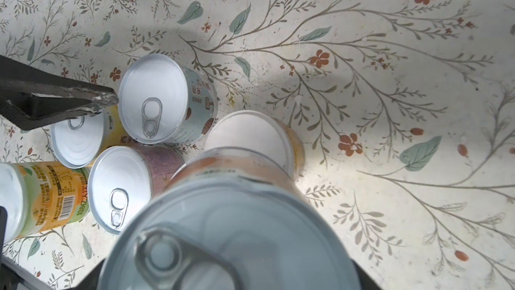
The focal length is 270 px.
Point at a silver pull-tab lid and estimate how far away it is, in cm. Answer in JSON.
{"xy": [153, 105], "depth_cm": 24.0}
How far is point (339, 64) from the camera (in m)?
0.240
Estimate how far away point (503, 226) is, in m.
0.189
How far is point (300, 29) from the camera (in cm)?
25.6
